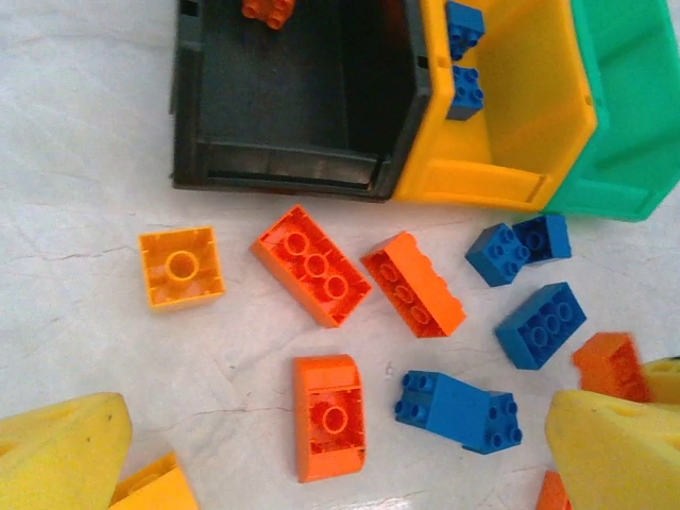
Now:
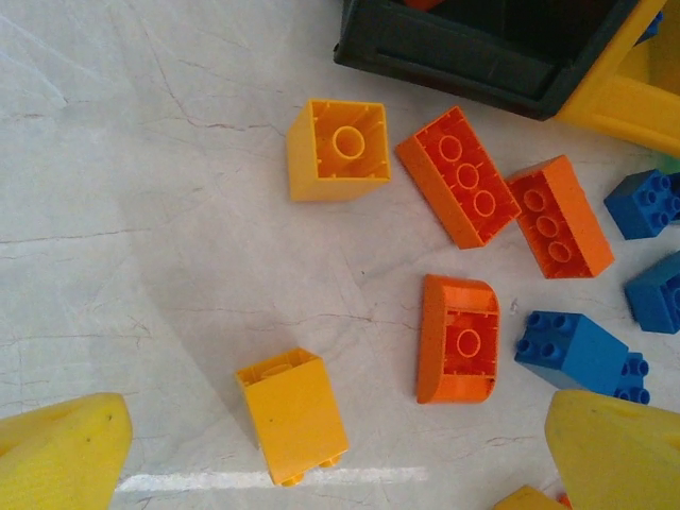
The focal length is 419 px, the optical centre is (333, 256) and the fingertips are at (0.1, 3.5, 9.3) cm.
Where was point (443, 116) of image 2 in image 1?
[286, 216]
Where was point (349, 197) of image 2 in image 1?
[203, 303]
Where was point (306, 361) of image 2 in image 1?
[168, 471]
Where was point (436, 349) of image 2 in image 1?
[304, 431]
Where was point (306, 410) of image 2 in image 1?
out of view
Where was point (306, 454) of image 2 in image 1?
out of view
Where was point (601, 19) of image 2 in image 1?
[404, 120]
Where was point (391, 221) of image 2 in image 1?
[255, 313]
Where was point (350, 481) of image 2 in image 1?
out of view
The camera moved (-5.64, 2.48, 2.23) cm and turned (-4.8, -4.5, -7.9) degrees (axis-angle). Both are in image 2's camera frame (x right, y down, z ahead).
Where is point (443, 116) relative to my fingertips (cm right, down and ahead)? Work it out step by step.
Same point in image 1: (286, 216)
Lens distortion: small
Corrected for the turn = (286, 216) rotated by (4.8, 4.5, 7.9) degrees = (327, 177)
Parallax in x = 327 − 443 = -116 px
Pixels from centre = 327 − 333 = -6 px
Depth = (focal length × move right − pixels from centre × move ahead) / parallax = (419 × (-5.64) − (-6) × 2.23) / (-116) = (-2363.16 − (-13.38)) / (-116) = -2349.78 / (-116) = 20.3 cm
Right of the camera = (x − centre x) × depth / focal length = (443 − 333) × 20.3 / 419 = 5.3 cm
Down from the camera = (y − centre y) × depth / focal length = (116 − 256) × 20.3 / 419 = -6.8 cm
Offset = (right, down, depth) − fingertips = (5.3, -6.8, 20.3) − (0.1, 3.5, 9.3) = (5.2, -10.3, 11.0) cm
If I closed now, would that point be between the fingertips? no
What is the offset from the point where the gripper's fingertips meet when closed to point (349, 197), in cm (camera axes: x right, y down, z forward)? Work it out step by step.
Same point in image 1: (203, 303)
Lens distortion: small
Corrected for the turn = (203, 303) rotated by (4.8, 4.5, 7.9) degrees = (236, 252)
Parallax in x = 236 − 349 = -113 px
Pixels from centre = 236 − 333 = -97 px
Depth = (focal length × move right − pixels from centre × move ahead) / parallax = (419 × (-5.64) − (-97) × 2.23) / (-113) = (-2363.16 − (-216.31)) / (-113) = -2146.85 / (-113) = 19.0 cm
Right of the camera = (x − centre x) × depth / focal length = (349 − 333) × 19.0 / 419 = 0.7 cm
Down from the camera = (y − centre y) × depth / focal length = (197 − 256) × 19.0 / 419 = -2.7 cm
Offset = (right, down, depth) − fingertips = (0.7, -2.7, 19.0) − (0.1, 3.5, 9.3) = (0.6, -6.2, 9.7) cm
If I closed now, would that point be between the fingertips? no
